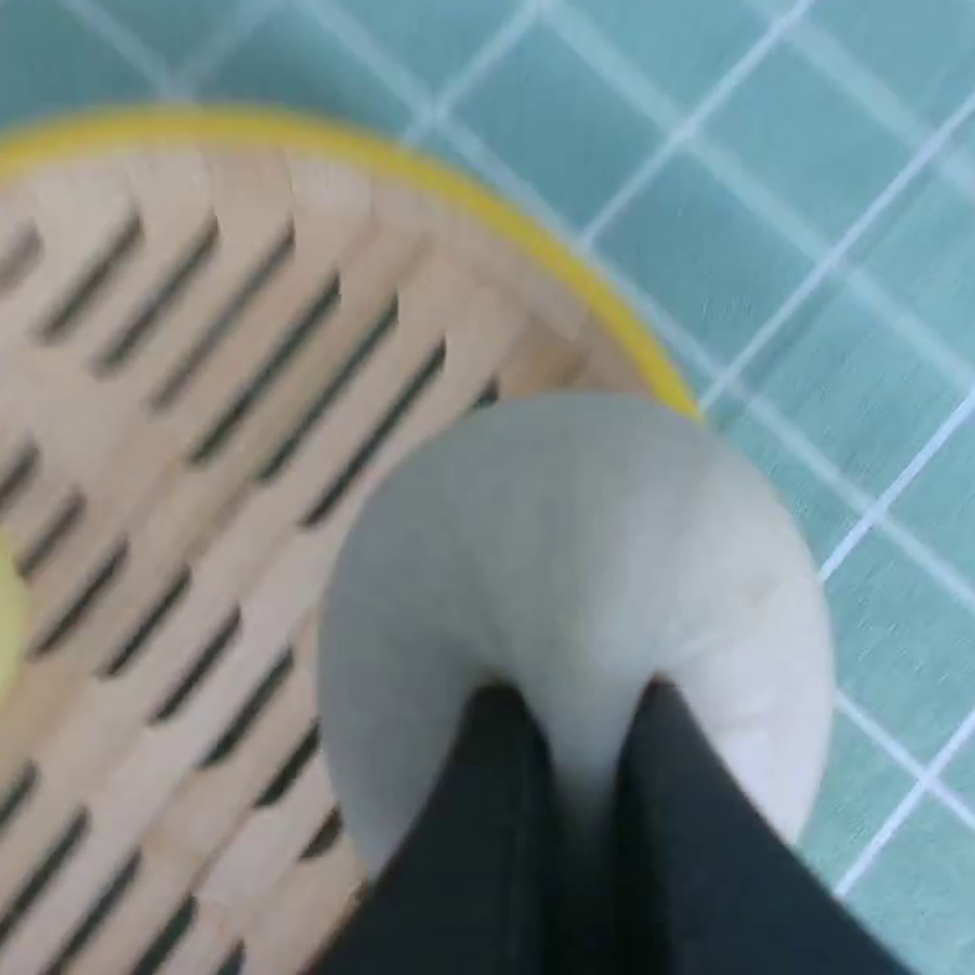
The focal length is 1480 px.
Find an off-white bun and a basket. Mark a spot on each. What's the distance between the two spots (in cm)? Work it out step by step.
Off-white bun: at (578, 560), depth ≈ 11.8 cm
Basket: at (156, 318), depth ≈ 33.4 cm
Difference across the image ≈ 9.1 cm
Depth difference = 33.4 - 11.8 = 21.6 cm
Distance = √(difference across the image² + depth difference²) = √(9.1² + 21.6²) = 23.4 cm
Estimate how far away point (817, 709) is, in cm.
13.2
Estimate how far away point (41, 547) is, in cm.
32.1
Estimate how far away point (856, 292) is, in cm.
37.6
